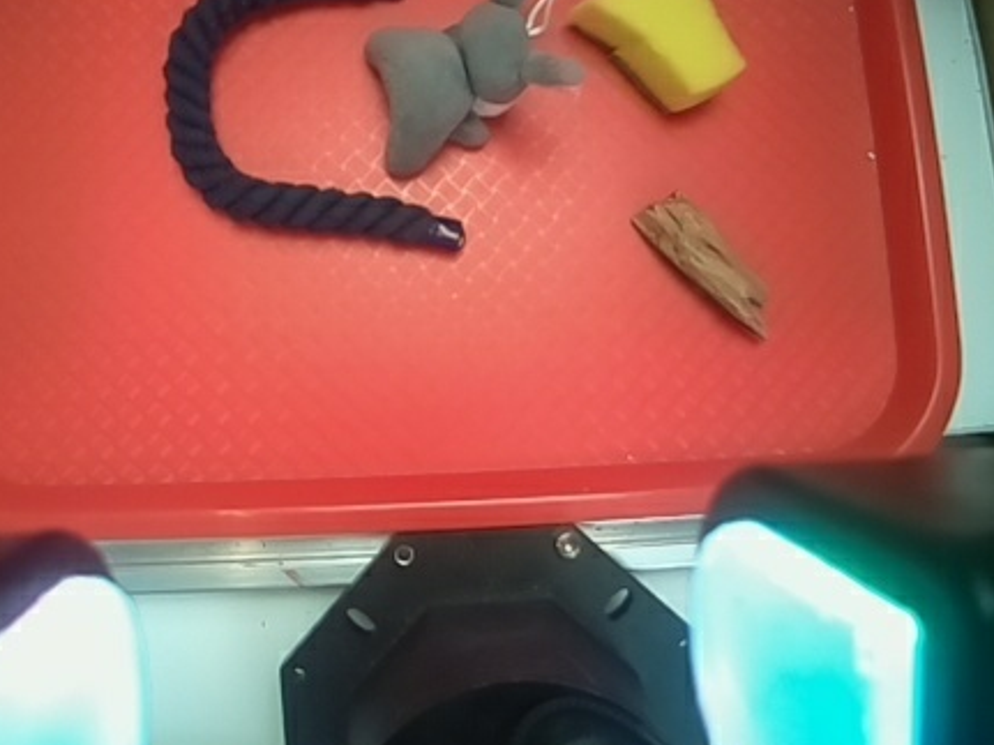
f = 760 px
Query: depth from camera for the grey plush mouse at (450,79)
Result: Approximately 0.264 m.
Query: In the real world, how wide is the wood chip at (704,261)?
Result: Approximately 0.020 m.
Query: Actual length of the wood chip at (704,261), please.
Result: Approximately 0.058 m.
Query: What's the spatial distance between the wood chip at (704,261) and the red tray at (185,416)?
Result: Approximately 0.201 m.
